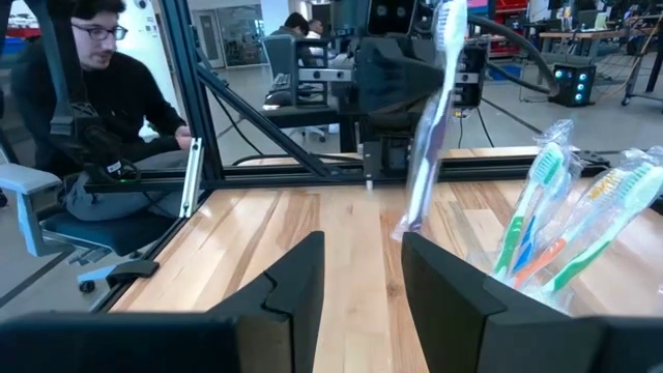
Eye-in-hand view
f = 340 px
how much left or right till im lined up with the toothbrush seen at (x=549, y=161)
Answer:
right: 5.7 inches
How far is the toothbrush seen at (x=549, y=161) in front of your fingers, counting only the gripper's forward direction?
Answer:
5.3 inches
